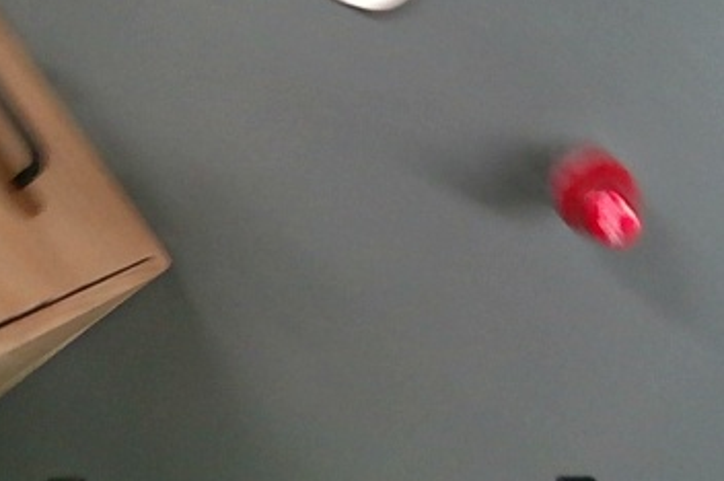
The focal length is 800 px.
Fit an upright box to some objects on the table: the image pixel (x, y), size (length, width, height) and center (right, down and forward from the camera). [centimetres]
red bottle: [597, 196]; [5.1, 4.6, 13.5]; [15.6, -3.5, 53.7] cm

